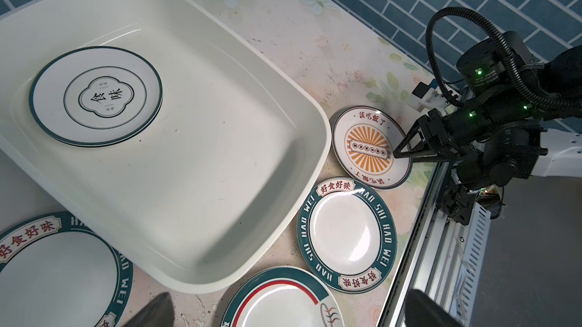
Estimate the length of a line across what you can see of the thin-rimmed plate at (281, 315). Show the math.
Real size ≈ 16.8 cm
Opposite edges: (226, 311), (339, 311)
Size in the image = 339 - 226 = 113 px
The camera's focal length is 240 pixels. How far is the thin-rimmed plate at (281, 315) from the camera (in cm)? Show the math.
Depth = focal length × real size / size in the image = 240 × 16.8 / 113 = 35.7 cm
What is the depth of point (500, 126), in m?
0.36
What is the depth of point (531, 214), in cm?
54.4
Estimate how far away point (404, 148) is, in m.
0.50
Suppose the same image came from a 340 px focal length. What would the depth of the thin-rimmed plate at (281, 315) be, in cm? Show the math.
Depth = focal length × real size / size in the image = 340 × 16.8 / 113 = 50.5 cm
